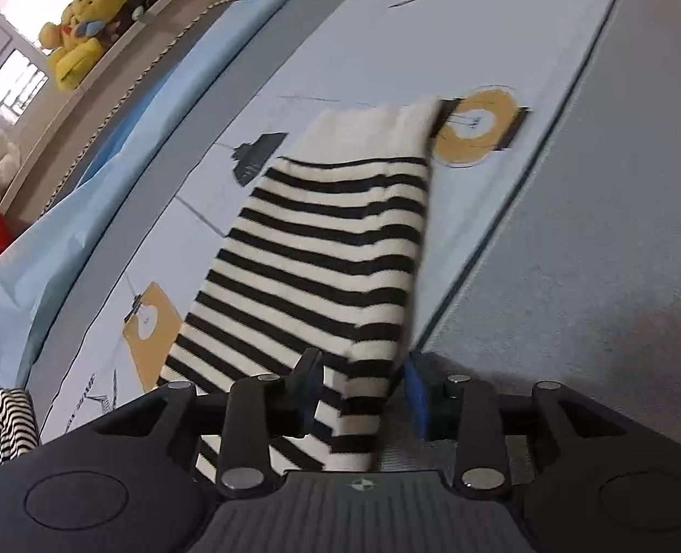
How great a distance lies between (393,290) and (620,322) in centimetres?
9.2

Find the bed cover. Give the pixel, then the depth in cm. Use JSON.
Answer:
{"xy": [640, 171], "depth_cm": 13.4}

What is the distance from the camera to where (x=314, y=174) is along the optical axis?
0.239m

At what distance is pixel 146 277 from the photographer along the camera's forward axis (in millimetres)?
338

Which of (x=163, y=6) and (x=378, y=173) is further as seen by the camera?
(x=163, y=6)

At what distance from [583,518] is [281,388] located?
0.074m

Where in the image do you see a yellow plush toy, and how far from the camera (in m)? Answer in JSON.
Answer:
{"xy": [84, 25], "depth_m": 0.799}

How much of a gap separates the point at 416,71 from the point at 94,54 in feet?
3.326

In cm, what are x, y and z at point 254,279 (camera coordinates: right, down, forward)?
(-4.7, 0.2, 22.3)

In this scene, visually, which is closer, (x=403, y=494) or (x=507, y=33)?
(x=403, y=494)

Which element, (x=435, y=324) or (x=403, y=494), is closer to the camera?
(x=403, y=494)

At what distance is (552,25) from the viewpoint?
201 mm

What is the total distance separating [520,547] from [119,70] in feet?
3.841

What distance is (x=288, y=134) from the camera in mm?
305

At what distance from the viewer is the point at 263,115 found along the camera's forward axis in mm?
352

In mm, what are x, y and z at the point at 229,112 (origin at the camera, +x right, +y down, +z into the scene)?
(-124, -179, 410)

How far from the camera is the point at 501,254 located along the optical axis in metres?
0.158

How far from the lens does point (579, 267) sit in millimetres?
135

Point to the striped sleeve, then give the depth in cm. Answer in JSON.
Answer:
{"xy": [325, 254], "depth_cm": 20.3}

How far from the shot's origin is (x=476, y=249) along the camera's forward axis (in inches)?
6.54
